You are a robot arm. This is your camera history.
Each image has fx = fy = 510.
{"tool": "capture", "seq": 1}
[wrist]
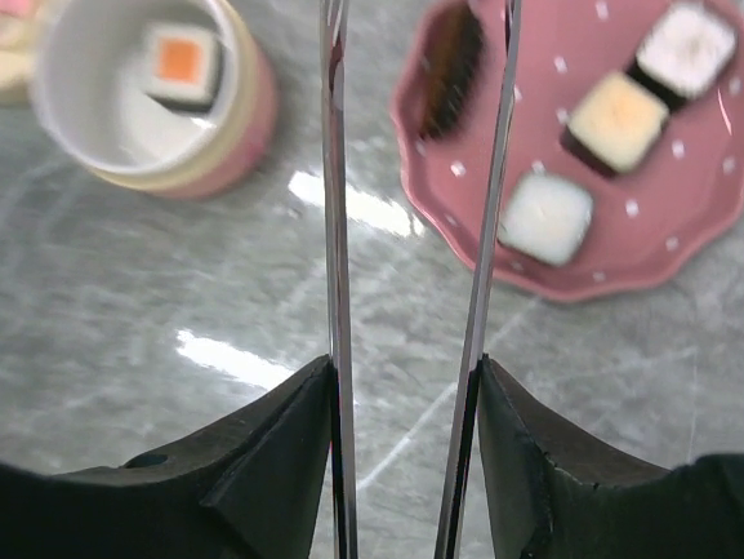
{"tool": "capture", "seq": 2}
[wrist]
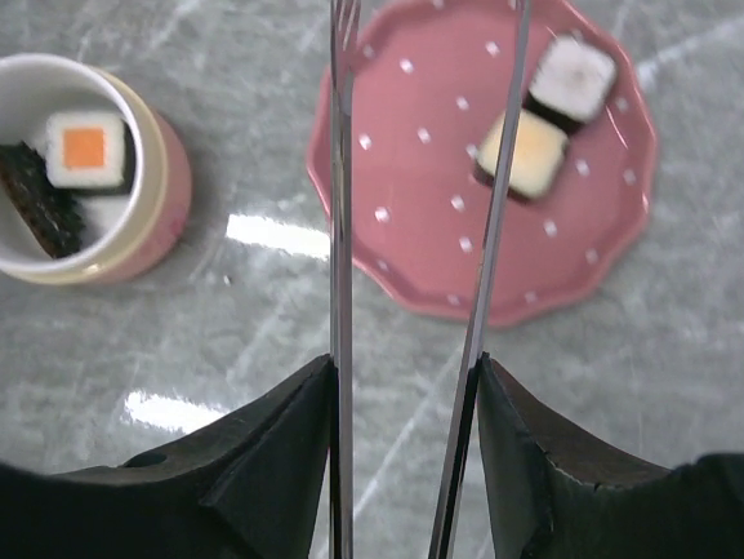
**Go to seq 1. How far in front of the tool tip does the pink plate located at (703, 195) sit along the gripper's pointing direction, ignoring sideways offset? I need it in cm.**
About 14.3 cm

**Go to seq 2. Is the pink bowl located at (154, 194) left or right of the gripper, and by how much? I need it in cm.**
13.2 cm to the left

